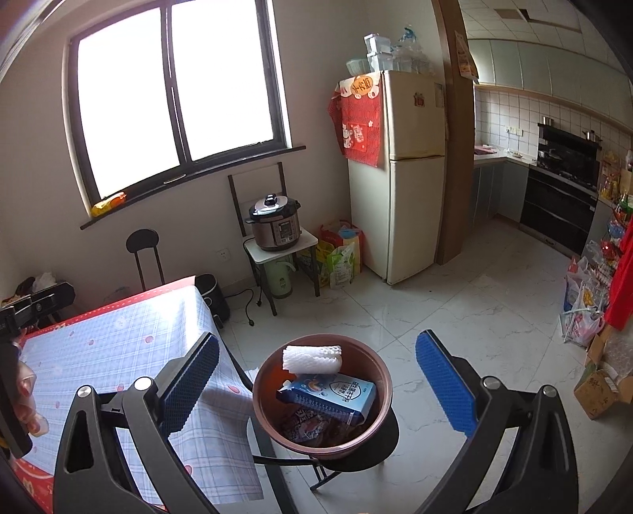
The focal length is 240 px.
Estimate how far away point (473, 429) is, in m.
0.054
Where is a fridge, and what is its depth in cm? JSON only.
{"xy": [411, 178], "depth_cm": 126.8}
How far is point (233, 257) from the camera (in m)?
1.671
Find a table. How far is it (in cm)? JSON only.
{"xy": [118, 348], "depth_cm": 46.8}
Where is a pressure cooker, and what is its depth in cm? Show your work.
Location: (275, 223)
Endpoints: (274, 193), (274, 251)
Span in the image = 251 - 193 = 58 px
Actual span ≈ 32.7 cm
Depth = focal length * actual span / span in the image = 240 * 32.7 / 58 = 135.3 cm
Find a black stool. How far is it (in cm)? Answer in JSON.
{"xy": [379, 443], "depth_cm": 49.8}
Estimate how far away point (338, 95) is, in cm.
132.5
